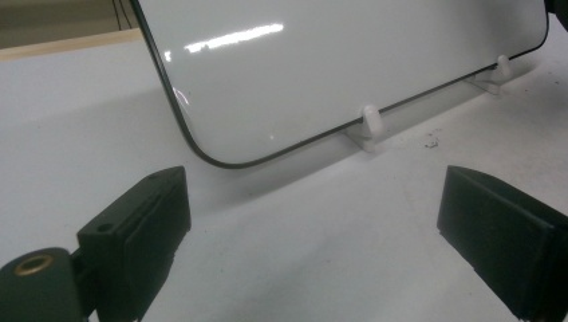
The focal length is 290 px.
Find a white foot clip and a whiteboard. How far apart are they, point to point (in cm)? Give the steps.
White foot clip: at (366, 132), depth: about 21.1 cm
Whiteboard: at (275, 66), depth: about 17.8 cm
Difference in the image plane: about 7.5 cm
Depth difference = 21.1 - 17.8 = 3.3 cm
Straight-line distance = sqrt(difference in the image plane^2 + depth difference^2) = sqrt(7.5^2 + 3.3^2) = 8.2 cm
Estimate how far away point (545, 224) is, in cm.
6.2
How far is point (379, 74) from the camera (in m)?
0.213
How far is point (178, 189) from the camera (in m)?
0.084
